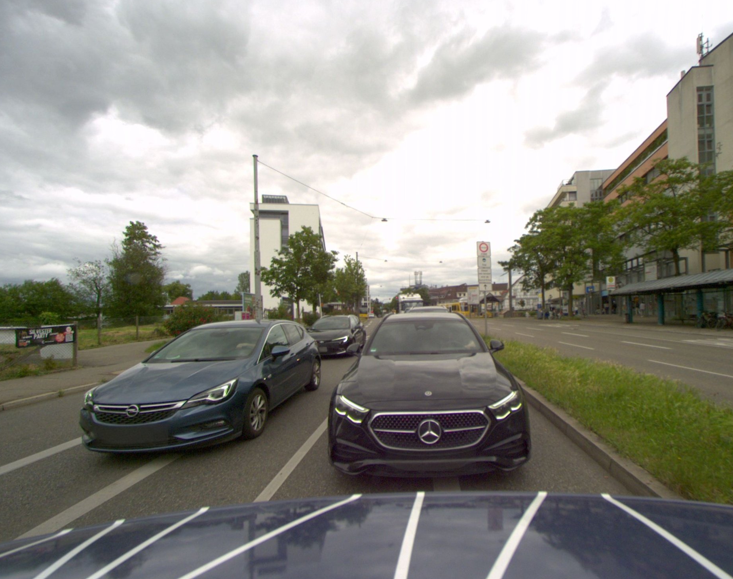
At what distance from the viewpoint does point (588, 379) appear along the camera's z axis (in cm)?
561

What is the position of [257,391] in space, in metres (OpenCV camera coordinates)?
(-1.33, 1.32, 4.80)

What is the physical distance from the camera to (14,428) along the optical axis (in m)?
6.52

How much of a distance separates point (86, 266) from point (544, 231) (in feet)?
181

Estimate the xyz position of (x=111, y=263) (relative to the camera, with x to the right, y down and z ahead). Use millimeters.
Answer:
(-31278, -2945, 51267)

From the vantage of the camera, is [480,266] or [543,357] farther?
[480,266]

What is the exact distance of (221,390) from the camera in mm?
4361

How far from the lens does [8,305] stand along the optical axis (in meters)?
41.9

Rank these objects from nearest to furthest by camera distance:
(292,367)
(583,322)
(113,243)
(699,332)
1. (292,367)
2. (699,332)
3. (583,322)
4. (113,243)

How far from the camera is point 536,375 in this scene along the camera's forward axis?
630 cm

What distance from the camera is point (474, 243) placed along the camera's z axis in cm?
1364

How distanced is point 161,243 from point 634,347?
64.7 m

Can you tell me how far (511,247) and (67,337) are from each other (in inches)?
1623

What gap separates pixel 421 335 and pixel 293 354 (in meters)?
2.74

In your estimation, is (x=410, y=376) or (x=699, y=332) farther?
(x=699, y=332)

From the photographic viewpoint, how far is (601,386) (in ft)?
17.4

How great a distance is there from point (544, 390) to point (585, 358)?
6.84 m

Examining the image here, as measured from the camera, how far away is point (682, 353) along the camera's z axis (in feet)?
37.6

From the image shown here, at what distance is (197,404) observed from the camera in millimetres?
4072

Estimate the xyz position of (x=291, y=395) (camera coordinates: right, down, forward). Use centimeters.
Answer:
(-113, 169, 588)

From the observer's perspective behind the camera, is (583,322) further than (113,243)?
No

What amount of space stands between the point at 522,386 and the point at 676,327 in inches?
913

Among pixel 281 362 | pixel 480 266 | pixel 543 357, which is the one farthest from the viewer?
pixel 480 266
